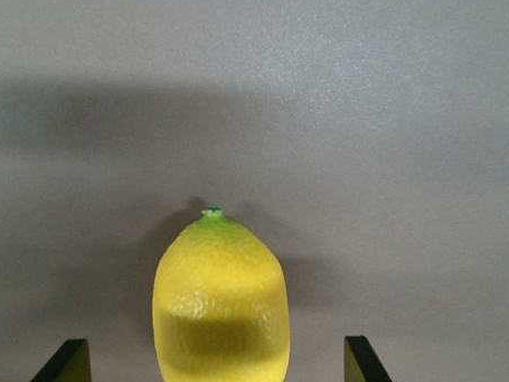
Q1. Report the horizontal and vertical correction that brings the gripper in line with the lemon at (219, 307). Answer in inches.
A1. right by 0.0, up by 0.5

